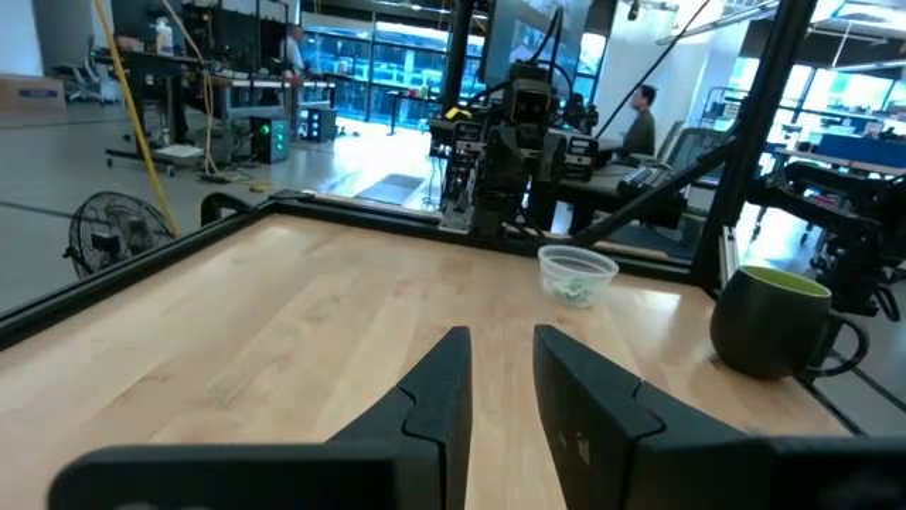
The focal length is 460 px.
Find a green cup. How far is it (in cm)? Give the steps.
Location: (772, 316)
Edge pixels: (776, 379), (805, 279)
Size in the image = √((805 − 776)² + (379 − 279)²) = 104 px
Real size ≈ 11.0 cm
Depth = focal length × real size ÷ size in the image = 460 × 11.0 ÷ 104 = 48.7 cm
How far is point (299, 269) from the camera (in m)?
0.577
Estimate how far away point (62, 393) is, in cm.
32.6
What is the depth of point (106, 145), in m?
4.649
